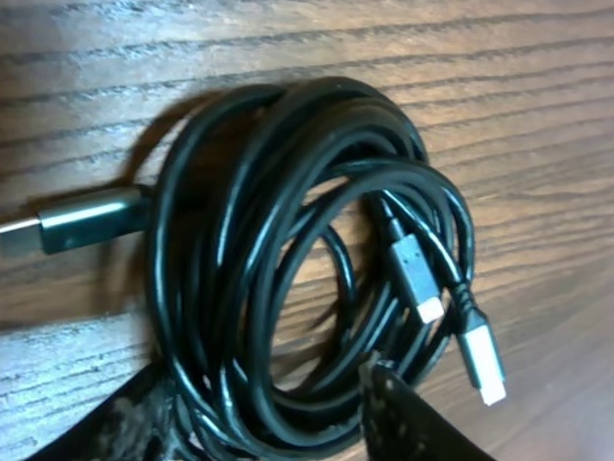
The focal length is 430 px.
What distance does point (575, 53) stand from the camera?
0.589ft

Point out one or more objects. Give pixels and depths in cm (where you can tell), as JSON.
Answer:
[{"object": "cables", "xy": [208, 270]}, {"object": "silver plug", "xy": [72, 220], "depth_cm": 8.7}]

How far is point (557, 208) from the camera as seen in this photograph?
0.701ft

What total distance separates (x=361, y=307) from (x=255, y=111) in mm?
77

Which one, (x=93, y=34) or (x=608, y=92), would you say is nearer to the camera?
(x=93, y=34)

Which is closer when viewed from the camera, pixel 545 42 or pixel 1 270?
pixel 1 270

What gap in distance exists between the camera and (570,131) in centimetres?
19.7

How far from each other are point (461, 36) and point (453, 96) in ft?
0.061

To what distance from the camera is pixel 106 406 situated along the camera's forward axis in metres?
0.067

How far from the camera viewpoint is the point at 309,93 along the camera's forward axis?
10.0 centimetres

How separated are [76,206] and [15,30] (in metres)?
0.035

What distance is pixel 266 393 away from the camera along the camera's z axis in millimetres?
98

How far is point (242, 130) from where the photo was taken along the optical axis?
4.11 inches

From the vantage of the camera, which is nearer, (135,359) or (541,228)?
(135,359)

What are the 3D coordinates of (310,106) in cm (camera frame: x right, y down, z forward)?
(0.1, -2.9, 10.0)

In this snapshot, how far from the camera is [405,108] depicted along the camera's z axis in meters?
0.136

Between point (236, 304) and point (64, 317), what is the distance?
0.042m

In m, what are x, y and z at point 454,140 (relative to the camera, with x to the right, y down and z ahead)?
(0.052, -0.032, 0.155)
